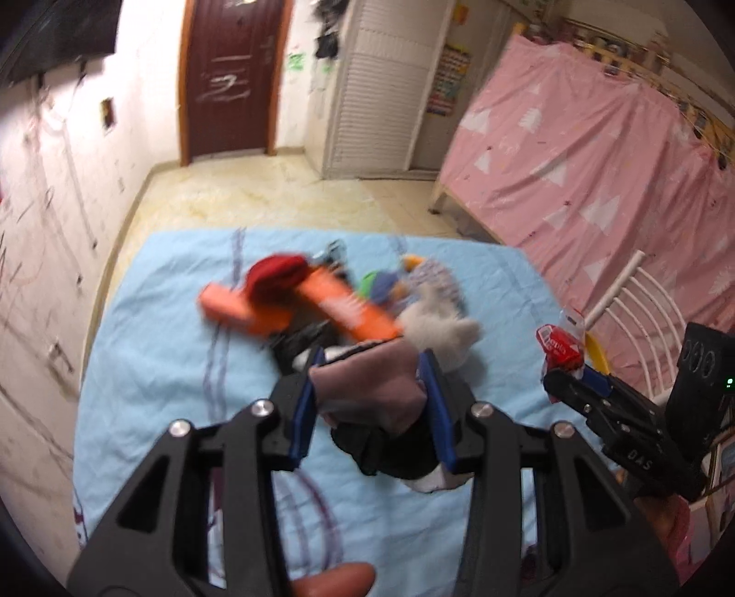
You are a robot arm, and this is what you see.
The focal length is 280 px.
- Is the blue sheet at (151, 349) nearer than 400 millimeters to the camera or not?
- yes
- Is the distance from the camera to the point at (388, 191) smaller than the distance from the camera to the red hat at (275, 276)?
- no
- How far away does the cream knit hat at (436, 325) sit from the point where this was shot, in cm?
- 21.7 centimeters
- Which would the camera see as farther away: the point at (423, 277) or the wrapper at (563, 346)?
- the point at (423, 277)
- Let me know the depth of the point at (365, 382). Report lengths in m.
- 0.100 meters
